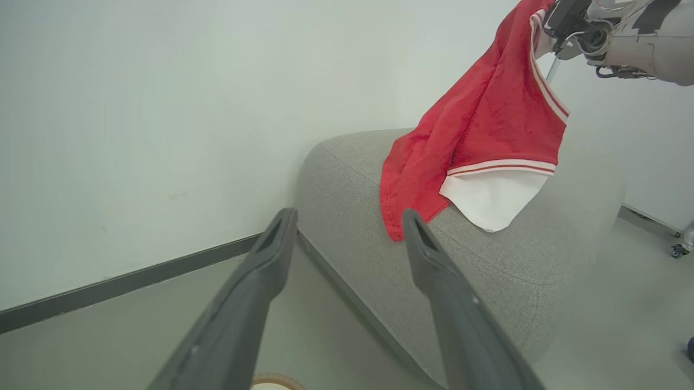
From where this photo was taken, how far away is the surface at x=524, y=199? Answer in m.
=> About 0.386 m
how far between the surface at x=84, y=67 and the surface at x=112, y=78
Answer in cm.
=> About 3.4 cm
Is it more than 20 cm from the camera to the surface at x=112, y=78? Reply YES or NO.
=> YES
